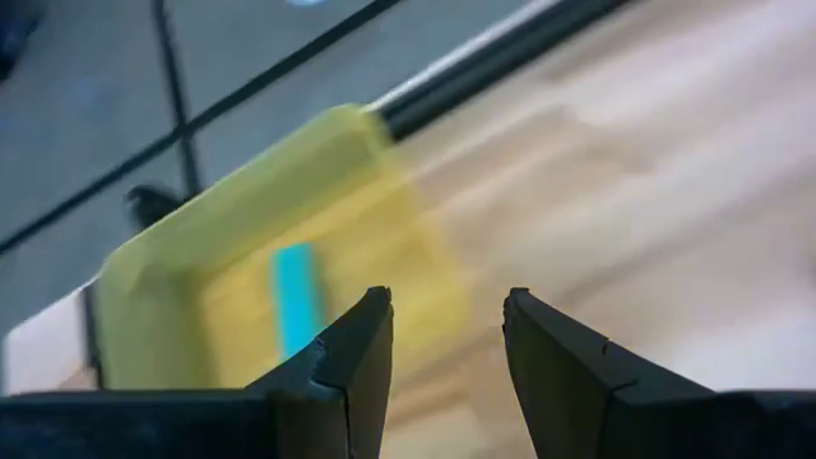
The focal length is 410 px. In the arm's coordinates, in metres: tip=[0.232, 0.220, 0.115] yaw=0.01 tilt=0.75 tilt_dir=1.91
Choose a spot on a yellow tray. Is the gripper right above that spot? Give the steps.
Yellow tray: at (230, 242)
Where the gripper would land: (500, 346)
Offset right in the image ≈ -0.169 m
Offset up in the image ≈ 0.070 m
Image right, in the arm's axes = (cos(yaw), sin(yaw)) = (cos(0.01), sin(0.01)) = (1.000, 0.010)
Image up, in the arm's axes = (-sin(yaw), cos(yaw)) = (-0.010, 1.000)
Move = offset right · image right + offset up · image up = -0.169 · (1.000, 0.010) + 0.070 · (-0.010, 1.000) = (-0.170, 0.068) m
Target = tip + move = (0.232, 0.220) + (-0.170, 0.068) = (0.062, 0.288) m
Distance to move = √((-0.170)² + 0.068²) = 0.183 m
Lined up (within 0.02 m)? 0.183 ≥ 0.02, so no
